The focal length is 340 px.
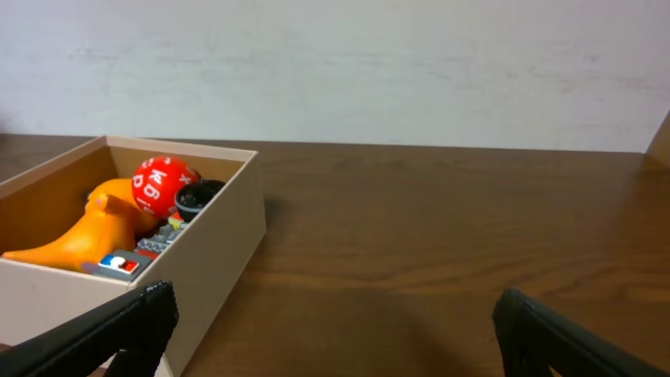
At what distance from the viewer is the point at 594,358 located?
0.197 feet

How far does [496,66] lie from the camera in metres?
0.549

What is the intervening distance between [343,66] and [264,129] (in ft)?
0.594

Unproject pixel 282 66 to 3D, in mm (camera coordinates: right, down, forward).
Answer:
(-82, -200, 561)

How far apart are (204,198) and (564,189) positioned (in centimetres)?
49.4

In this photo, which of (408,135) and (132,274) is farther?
(408,135)

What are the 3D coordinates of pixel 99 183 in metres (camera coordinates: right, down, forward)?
(-0.248, -0.004, 0.360)

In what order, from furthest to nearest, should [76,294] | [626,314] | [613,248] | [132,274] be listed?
[613,248], [626,314], [132,274], [76,294]

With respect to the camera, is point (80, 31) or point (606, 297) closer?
point (606, 297)

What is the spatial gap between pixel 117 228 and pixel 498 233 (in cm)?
40.0

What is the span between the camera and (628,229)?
411 millimetres

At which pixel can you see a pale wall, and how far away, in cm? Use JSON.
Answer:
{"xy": [420, 63], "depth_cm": 55.1}

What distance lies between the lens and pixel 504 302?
90mm

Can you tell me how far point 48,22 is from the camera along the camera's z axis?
0.541 meters

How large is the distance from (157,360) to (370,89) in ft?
1.777

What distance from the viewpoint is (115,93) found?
1.956ft

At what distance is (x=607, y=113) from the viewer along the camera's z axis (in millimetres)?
579

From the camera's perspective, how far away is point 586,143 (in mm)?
608
